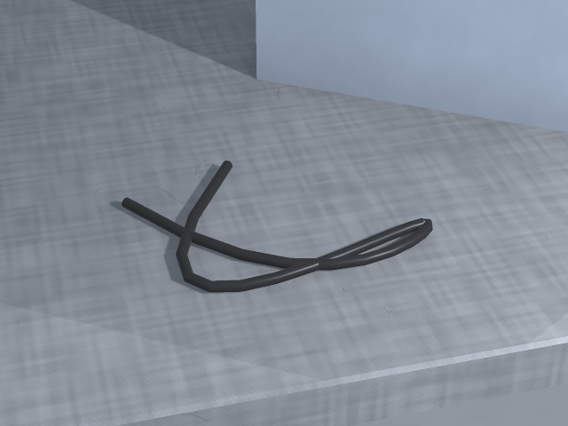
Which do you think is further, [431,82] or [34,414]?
[431,82]

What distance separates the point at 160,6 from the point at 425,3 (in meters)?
0.23

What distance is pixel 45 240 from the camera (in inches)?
23.42

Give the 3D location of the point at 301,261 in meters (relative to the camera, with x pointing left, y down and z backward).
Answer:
(-0.008, 0.023, -0.572)

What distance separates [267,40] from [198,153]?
97 millimetres

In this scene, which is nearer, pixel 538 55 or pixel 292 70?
pixel 538 55

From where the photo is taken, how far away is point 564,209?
0.62 meters

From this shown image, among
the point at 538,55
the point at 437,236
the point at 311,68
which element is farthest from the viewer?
the point at 311,68

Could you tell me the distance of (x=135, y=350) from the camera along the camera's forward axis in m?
0.53

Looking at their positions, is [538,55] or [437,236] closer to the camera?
[437,236]

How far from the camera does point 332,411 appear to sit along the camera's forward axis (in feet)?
1.70

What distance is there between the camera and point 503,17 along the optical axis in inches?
25.92

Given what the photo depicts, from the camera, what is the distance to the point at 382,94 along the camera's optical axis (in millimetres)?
712

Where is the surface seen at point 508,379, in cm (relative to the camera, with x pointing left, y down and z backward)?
(-10.2, 7.6, -53.8)

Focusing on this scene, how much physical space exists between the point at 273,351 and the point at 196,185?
5.52 inches

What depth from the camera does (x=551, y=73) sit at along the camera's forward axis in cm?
66.7

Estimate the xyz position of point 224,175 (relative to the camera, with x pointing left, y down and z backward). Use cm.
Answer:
(3.2, -2.0, -63.7)

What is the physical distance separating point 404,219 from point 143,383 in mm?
174

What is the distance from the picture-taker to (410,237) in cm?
58.8

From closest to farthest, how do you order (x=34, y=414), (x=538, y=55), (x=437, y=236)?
(x=34, y=414) < (x=437, y=236) < (x=538, y=55)

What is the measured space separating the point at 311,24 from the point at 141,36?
139mm

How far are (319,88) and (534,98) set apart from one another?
13.1cm

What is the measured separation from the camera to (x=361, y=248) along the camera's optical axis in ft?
1.91
